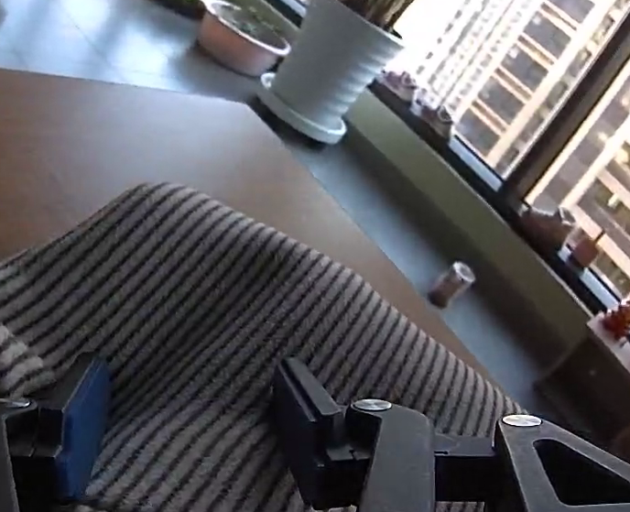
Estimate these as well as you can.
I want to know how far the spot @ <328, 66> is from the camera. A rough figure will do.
It's roughly 1.9 m from the lens.

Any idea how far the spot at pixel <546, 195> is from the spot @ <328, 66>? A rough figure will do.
It comes to 0.8 m.

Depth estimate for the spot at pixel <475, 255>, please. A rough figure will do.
2.0 m, roughly.

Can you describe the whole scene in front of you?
A cloth lies on a brown table, with my gripper's jaws open over it. Beyond the table are potted plants on the floor and a row of small items along a window ledge. Tall buildings are visible through the window.

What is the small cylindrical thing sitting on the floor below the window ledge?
It looks like a drink can.

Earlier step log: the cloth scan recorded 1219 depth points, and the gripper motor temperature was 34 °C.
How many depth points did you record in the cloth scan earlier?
I recorded 1219 depth points in the cloth scan.

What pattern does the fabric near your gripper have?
The fabric has dark stripes on a lighter grey background.

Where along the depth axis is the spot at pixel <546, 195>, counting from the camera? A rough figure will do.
Looks like 2.0 m.

